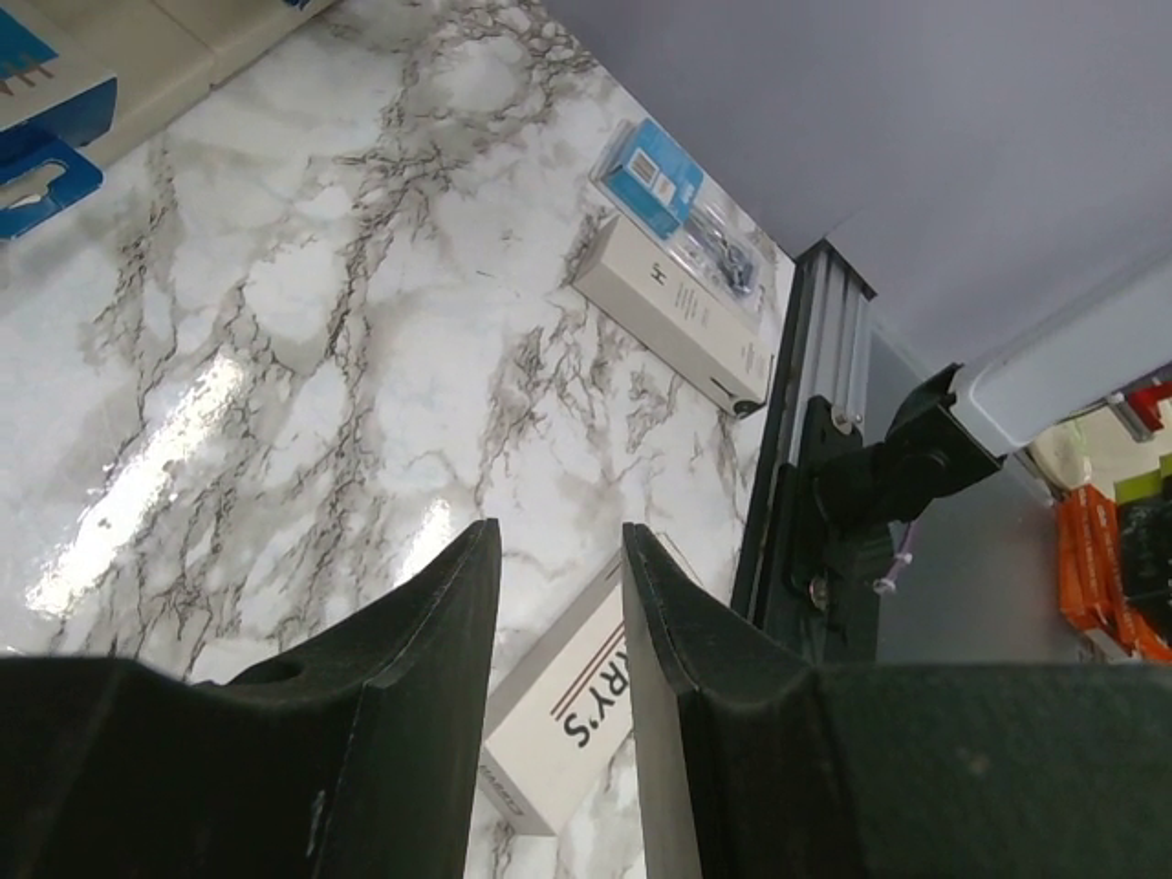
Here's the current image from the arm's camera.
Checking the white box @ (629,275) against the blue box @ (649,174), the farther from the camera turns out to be the blue box.
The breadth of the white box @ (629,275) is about 62 mm.
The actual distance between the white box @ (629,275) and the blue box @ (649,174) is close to 130 mm.
